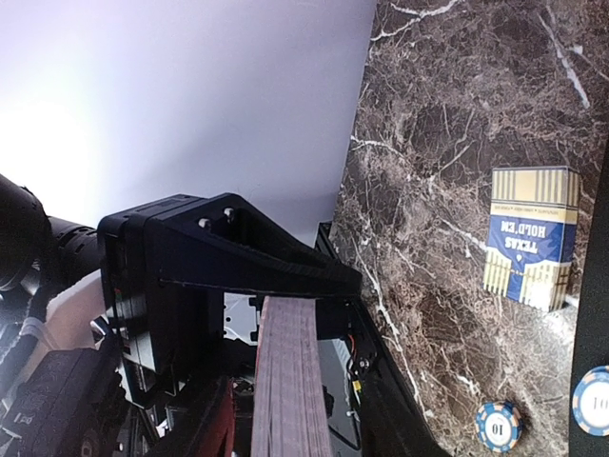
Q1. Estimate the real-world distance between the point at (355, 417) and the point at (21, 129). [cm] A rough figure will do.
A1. 73

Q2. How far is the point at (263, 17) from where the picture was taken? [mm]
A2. 423

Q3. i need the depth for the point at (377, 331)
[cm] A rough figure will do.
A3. 40

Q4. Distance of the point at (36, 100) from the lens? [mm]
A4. 399

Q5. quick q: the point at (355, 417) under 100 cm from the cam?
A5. Yes.

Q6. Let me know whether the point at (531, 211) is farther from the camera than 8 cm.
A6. Yes.

